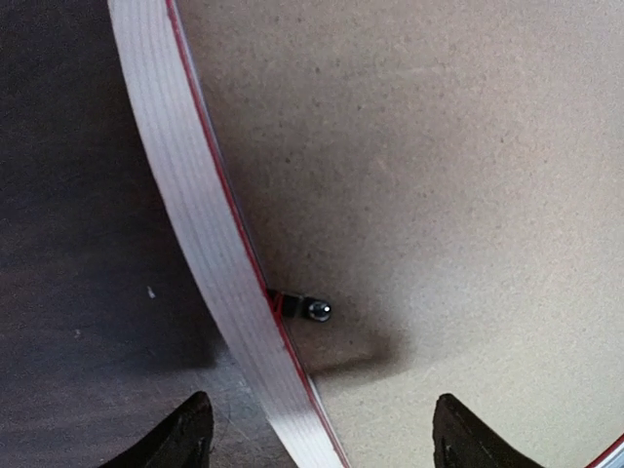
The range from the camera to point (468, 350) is 0.114 m.
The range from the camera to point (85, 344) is 0.099 m.
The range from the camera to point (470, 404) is 0.122 m.
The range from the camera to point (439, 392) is 0.117 m.
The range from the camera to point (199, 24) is 0.077 m.
